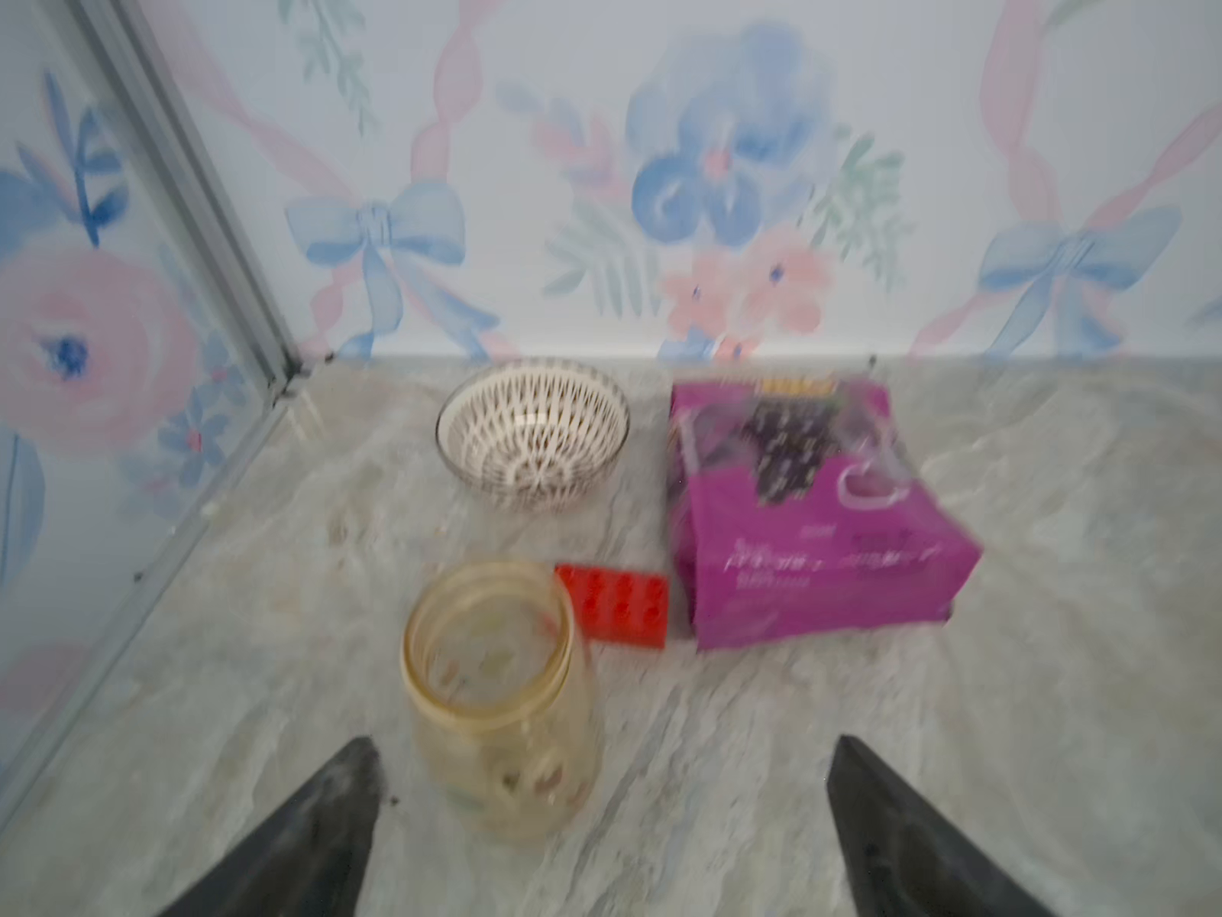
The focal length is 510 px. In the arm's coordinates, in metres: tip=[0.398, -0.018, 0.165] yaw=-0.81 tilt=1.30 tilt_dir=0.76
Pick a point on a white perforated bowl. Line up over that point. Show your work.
White perforated bowl: pixel (534, 432)
Going straight down, the gripper lands at: (608, 915)
Offset right in the picture ≈ -0.047 m
Offset up in the picture ≈ 0.230 m
Picture right, in the arm's axes = (cos(yaw), sin(yaw)) = (cos(-0.81), sin(-0.81)) = (0.689, -0.724)
Picture up, in the arm's axes = (-sin(yaw), cos(yaw)) = (0.724, 0.689)
Move = offset right × picture right + offset up × picture up = -0.047 × (0.689, -0.724) + 0.230 × (0.724, 0.689) = (0.134, 0.192) m
New position = tip + move = (0.398, -0.018) + (0.134, 0.192) = (0.532, 0.174) m
Distance to move = √(0.134² + 0.192²) = 0.234 m
Lined up before moving (within 0.02 m)? 0.234 ≥ 0.02, so no
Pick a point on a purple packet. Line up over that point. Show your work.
Purple packet: pixel (813, 516)
Going straight down, the gripper lands at: (608, 915)
Offset right in the picture ≈ 0.095 m
Offset up in the picture ≈ 0.123 m
Picture right, in the arm's axes = (cos(yaw), sin(yaw)) = (cos(-0.81), sin(-0.81)) = (0.689, -0.724)
Picture up, in the arm's axes = (-sin(yaw), cos(yaw)) = (0.724, 0.689)
Move = offset right × picture right + offset up × picture up = 0.095 × (0.689, -0.724) + 0.123 × (0.724, 0.689) = (0.155, 0.016) m
New position = tip + move = (0.398, -0.018) + (0.155, 0.016) = (0.553, -0.002) m
Distance to move = √(0.155² + 0.016²) = 0.156 m
Lined up before moving (within 0.02 m)? 0.156 ≥ 0.02, so no
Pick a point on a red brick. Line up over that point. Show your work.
Red brick: pixel (614, 608)
Going straight down, the gripper lands at: (608, 915)
Offset right in the picture ≈ 0.004 m
Offset up in the picture ≈ 0.109 m
Picture right, in the arm's axes = (cos(yaw), sin(yaw)) = (cos(-0.81), sin(-0.81)) = (0.689, -0.724)
Picture up, in the arm's axes = (-sin(yaw), cos(yaw)) = (0.724, 0.689)
Move = offset right × picture right + offset up × picture up = 0.004 × (0.689, -0.724) + 0.109 × (0.724, 0.689) = (0.082, 0.072) m
New position = tip + move = (0.398, -0.018) + (0.082, 0.072) = (0.480, 0.054) m
Distance to move = √(0.082² + 0.072²) = 0.109 m
Lined up before moving (within 0.02 m)? 0.109 ≥ 0.02, so no
